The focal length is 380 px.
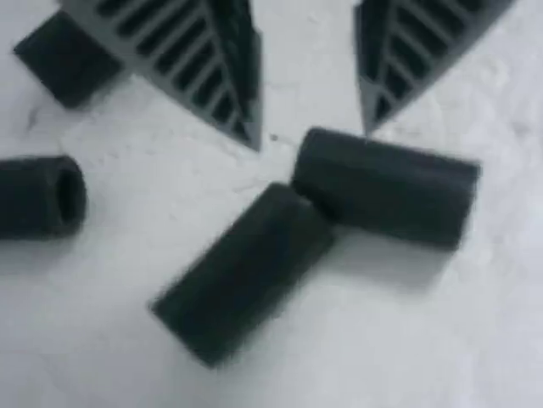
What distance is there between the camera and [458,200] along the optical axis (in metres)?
0.15

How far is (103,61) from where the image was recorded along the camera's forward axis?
0.494 ft

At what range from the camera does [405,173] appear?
5.96 inches

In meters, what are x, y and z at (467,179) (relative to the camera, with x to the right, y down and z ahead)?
(0.079, -0.007, 0.152)

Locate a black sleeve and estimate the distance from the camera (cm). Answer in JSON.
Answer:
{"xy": [387, 188], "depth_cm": 15.3}

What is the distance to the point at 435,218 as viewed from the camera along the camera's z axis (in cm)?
15.5

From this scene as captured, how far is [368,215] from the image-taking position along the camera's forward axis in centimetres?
15.7

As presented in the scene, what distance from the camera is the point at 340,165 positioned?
0.498 feet

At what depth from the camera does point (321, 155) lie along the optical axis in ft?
0.50

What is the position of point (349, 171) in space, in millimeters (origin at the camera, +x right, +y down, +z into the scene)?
(33, -11, 152)

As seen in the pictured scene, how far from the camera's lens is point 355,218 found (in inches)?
6.27
